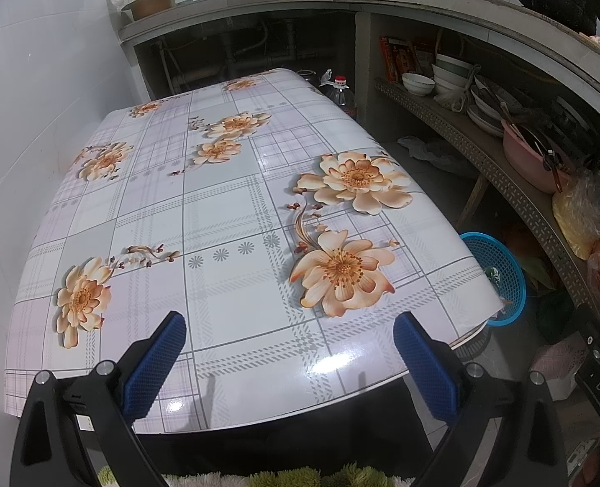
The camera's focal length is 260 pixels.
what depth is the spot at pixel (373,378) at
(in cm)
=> 15.9 cm.
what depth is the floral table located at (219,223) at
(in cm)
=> 25.5 cm.
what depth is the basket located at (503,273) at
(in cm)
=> 53.0 cm.
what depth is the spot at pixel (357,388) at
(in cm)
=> 15.5 cm.
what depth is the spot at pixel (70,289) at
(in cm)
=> 20.6 cm.
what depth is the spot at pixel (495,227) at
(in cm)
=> 80.3 cm.
